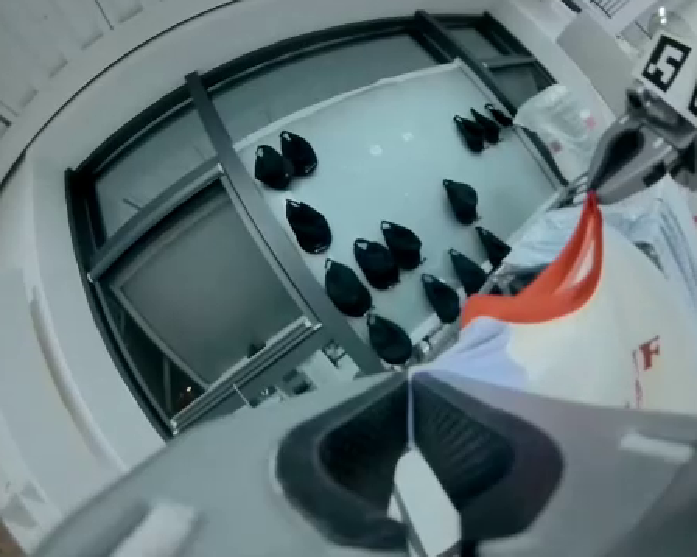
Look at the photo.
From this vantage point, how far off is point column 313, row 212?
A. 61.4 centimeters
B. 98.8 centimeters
B
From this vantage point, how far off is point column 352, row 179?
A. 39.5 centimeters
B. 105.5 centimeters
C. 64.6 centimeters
B
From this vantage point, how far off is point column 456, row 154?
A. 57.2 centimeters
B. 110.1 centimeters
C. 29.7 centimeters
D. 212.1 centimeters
B
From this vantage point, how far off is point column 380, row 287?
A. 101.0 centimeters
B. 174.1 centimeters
A
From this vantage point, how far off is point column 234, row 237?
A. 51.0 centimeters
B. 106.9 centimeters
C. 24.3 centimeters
B
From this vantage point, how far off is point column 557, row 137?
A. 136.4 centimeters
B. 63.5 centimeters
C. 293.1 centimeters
B
